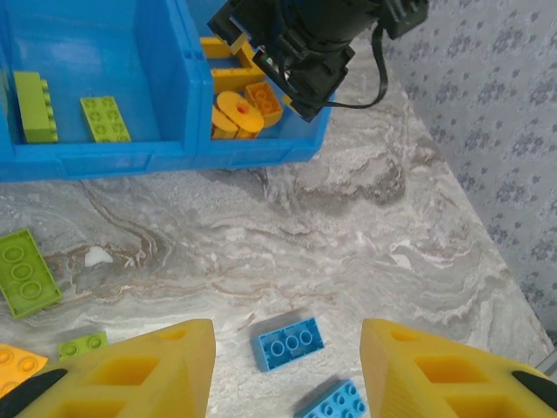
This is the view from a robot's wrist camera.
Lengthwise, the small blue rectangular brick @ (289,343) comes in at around 66 millimeters.
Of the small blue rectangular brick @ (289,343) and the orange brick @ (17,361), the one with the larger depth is the small blue rectangular brick.
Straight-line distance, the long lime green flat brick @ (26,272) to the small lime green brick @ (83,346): 74 millimeters.
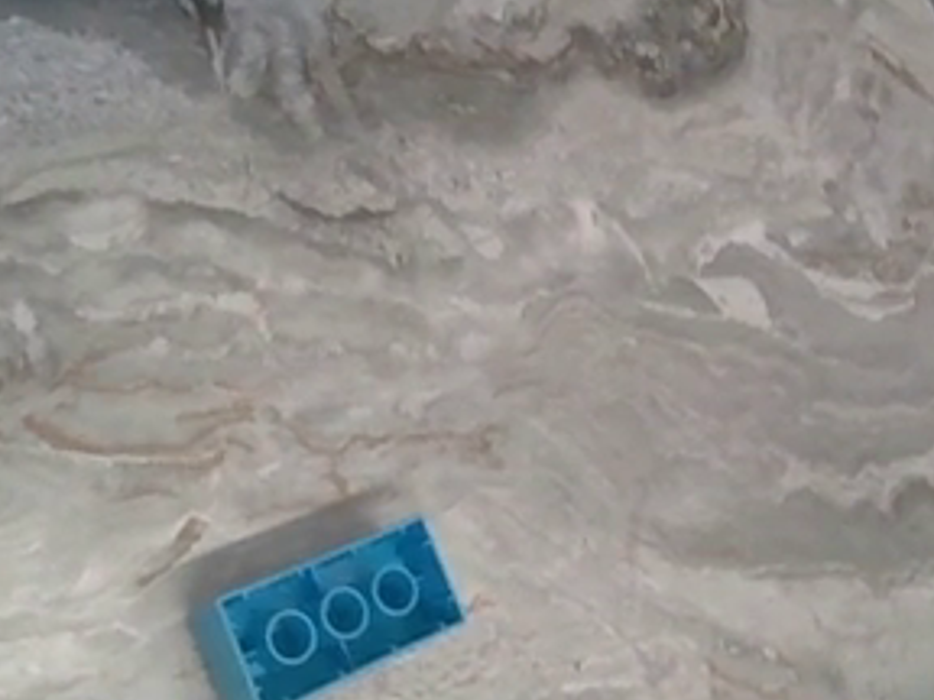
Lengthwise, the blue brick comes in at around 68 millimeters.
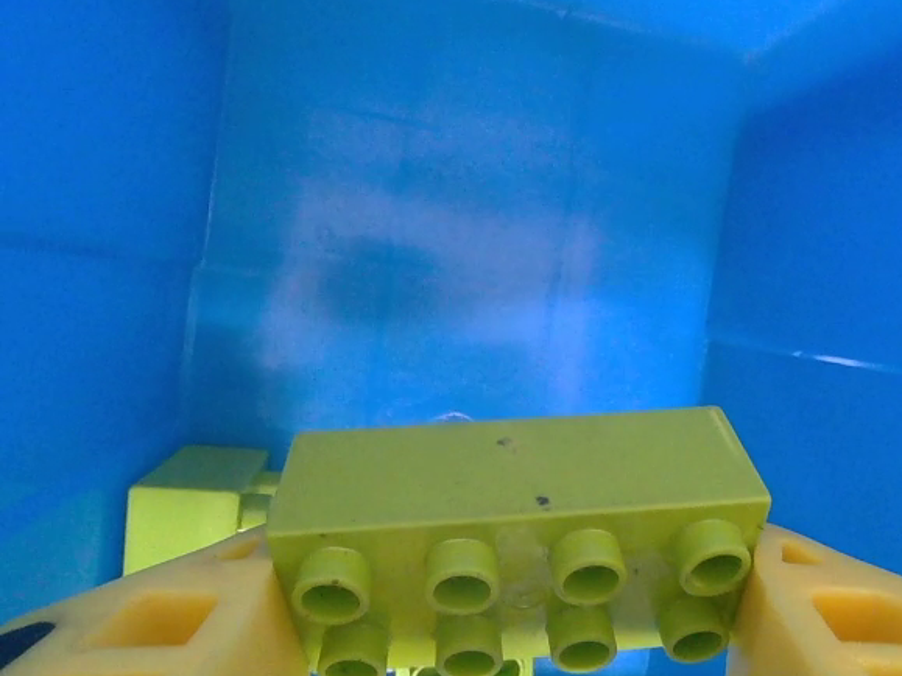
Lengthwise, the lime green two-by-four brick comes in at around 62 millimeters.
